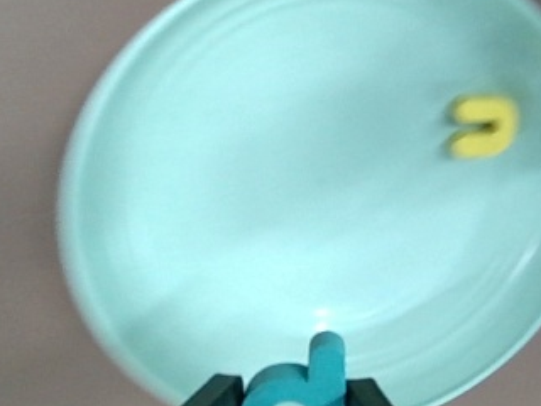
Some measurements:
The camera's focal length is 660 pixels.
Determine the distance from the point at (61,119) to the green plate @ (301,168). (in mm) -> 88 mm
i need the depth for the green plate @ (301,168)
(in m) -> 0.252 m
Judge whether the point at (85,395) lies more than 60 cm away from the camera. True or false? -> false
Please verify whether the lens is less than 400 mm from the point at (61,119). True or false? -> true
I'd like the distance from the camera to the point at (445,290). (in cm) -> 28.0 cm
